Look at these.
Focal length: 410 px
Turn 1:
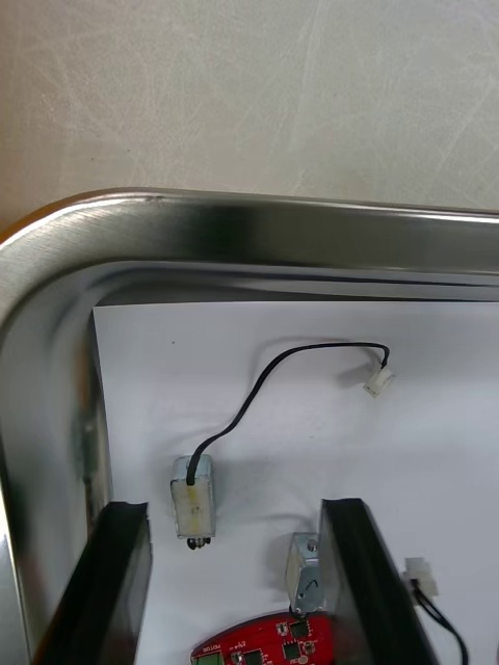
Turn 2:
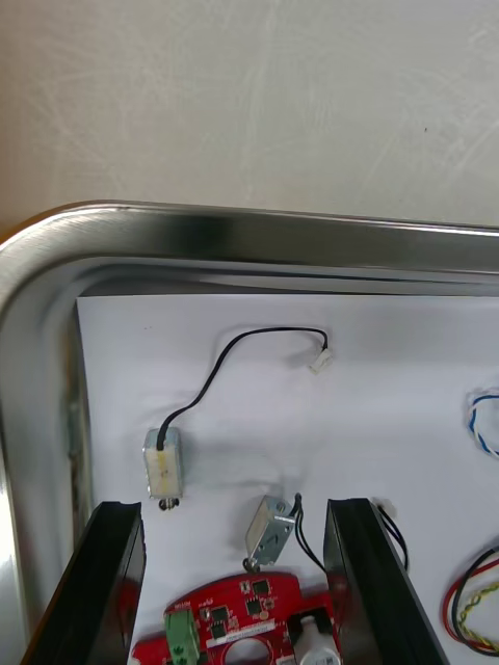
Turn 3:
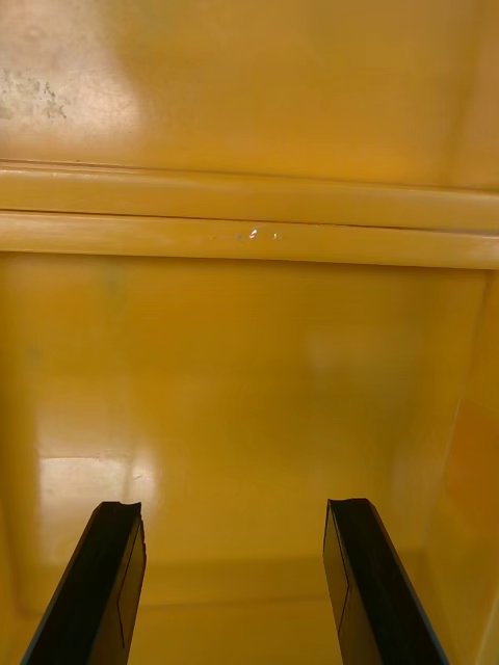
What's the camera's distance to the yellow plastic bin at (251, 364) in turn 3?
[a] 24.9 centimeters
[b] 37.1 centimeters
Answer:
a
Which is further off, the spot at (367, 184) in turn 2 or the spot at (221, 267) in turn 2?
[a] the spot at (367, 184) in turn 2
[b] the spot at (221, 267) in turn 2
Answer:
a
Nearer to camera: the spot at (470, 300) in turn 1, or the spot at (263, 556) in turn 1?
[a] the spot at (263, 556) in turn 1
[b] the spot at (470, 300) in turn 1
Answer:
b
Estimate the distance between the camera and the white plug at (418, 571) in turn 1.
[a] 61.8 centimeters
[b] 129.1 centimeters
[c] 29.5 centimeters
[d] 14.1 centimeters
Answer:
d
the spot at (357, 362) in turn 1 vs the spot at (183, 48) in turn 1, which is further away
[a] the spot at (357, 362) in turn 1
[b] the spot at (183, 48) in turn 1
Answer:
a
